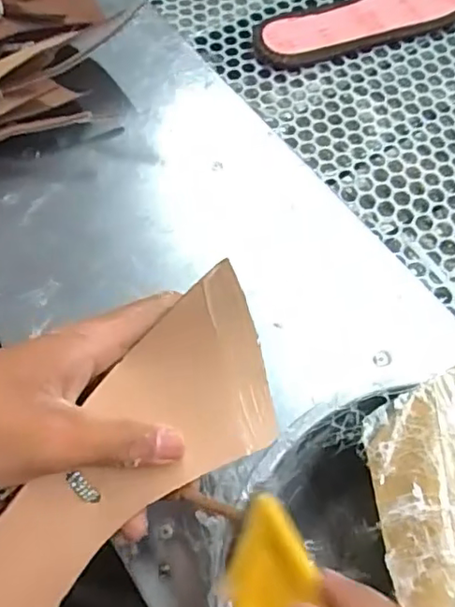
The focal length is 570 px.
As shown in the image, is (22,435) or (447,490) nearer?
(22,435)

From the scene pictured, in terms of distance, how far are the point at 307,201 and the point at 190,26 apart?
0.238 m

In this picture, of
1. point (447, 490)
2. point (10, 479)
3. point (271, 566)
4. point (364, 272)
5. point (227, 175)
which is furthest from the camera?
point (227, 175)

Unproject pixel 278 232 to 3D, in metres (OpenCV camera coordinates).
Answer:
(0.036, -0.050, 0.402)

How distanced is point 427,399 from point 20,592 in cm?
19.8

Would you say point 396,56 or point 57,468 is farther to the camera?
point 396,56

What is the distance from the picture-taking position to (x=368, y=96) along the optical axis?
48.3 cm

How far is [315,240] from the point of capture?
1.297ft

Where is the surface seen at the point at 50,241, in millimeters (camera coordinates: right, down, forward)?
(-123, -43, 406)

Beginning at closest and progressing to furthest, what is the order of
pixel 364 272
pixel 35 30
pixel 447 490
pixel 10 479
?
pixel 10 479
pixel 447 490
pixel 364 272
pixel 35 30

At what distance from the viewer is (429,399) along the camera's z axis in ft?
0.905

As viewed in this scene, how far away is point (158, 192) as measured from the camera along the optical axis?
1.376 ft

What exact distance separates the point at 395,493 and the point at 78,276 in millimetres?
247

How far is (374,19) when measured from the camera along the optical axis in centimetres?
52.1

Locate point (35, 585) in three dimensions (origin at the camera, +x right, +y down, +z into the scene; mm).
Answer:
(-79, 116, 238)

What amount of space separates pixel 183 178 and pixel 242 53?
15.8 cm

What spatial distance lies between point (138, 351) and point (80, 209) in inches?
7.46

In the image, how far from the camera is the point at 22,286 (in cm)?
38.9

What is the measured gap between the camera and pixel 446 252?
41.3 centimetres

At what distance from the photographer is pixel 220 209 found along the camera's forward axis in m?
0.411

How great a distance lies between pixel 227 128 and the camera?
0.442m

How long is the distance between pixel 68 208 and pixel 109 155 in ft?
0.182
